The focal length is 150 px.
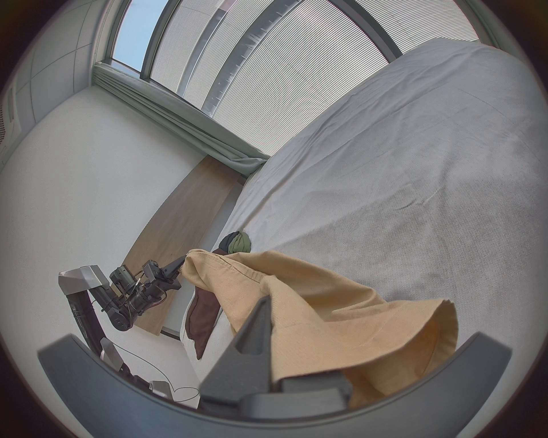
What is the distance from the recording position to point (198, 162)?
127.5cm

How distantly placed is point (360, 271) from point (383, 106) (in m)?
0.507

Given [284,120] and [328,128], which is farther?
[284,120]

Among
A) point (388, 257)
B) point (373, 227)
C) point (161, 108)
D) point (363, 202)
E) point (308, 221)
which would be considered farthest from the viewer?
point (161, 108)

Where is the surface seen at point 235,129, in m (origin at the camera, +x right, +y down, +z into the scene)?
(-0.337, -0.797, 1.163)

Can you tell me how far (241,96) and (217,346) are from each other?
4.863 ft

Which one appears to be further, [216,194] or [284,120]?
[216,194]

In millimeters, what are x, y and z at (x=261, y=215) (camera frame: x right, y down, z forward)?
(-50, -17, 612)

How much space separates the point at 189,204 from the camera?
104.5cm

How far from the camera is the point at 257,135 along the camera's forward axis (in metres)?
1.186

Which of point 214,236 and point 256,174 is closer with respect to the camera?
point 214,236

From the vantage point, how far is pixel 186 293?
32.30 inches

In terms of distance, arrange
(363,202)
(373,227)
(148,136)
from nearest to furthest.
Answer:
1. (373,227)
2. (363,202)
3. (148,136)

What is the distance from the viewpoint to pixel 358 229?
22.3 centimetres

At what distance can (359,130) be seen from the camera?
14.70 inches

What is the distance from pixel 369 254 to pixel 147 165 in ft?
4.957

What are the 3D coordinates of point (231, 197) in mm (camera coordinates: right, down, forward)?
(-395, -204, 1353)

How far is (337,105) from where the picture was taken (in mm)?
678

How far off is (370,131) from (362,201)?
0.249 metres

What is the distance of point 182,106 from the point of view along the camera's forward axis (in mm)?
937

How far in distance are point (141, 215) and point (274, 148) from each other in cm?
120.3

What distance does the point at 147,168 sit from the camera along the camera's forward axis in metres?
0.957

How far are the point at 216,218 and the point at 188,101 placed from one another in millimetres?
1131
